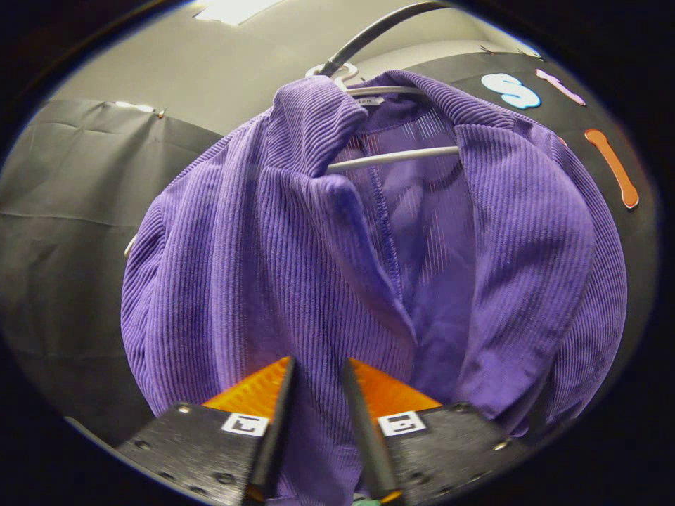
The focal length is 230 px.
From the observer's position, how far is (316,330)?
0.387 feet

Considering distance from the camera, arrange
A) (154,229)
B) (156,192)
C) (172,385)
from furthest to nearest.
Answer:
(156,192) → (154,229) → (172,385)

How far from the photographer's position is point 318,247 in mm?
127

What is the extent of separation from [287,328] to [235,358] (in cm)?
3.5

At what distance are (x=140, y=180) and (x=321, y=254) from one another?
74.2 centimetres

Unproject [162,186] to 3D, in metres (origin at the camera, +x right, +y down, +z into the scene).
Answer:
(-0.568, -0.254, 0.544)

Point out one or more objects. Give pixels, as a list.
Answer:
- white hanger (391, 156)

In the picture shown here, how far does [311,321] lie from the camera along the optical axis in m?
0.118

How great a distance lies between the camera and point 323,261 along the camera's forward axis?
127 mm

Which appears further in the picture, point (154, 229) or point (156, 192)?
point (156, 192)

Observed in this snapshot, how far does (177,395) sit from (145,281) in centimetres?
8.8

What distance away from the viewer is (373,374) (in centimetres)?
9.9

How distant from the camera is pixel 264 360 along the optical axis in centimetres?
10.3

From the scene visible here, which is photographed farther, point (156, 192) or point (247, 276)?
point (156, 192)

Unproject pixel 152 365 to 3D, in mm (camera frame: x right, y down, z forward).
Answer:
(-95, 67, 73)

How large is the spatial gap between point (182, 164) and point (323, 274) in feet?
2.816

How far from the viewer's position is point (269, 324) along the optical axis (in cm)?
11.6

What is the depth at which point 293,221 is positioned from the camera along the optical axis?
0.126m
